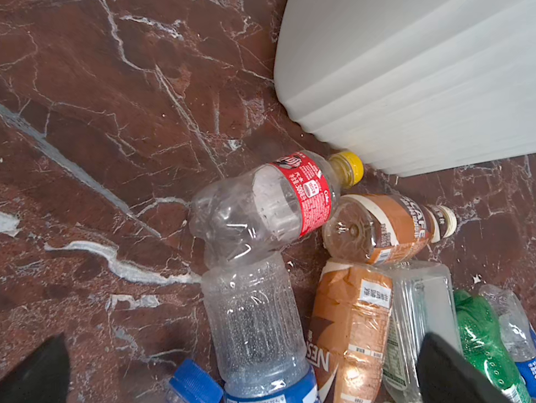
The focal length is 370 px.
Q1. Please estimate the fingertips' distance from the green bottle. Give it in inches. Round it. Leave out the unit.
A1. 13

